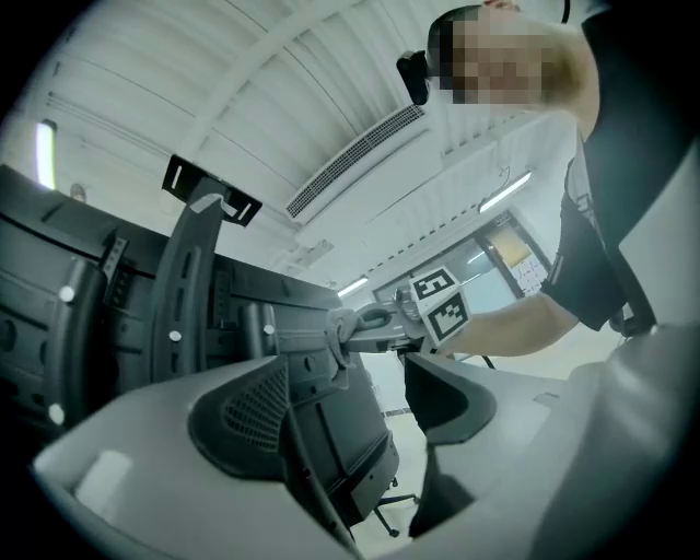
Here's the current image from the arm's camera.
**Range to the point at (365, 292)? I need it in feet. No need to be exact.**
13 feet

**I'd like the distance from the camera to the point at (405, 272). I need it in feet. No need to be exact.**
12 feet

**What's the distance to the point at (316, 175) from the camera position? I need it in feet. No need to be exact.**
4 feet

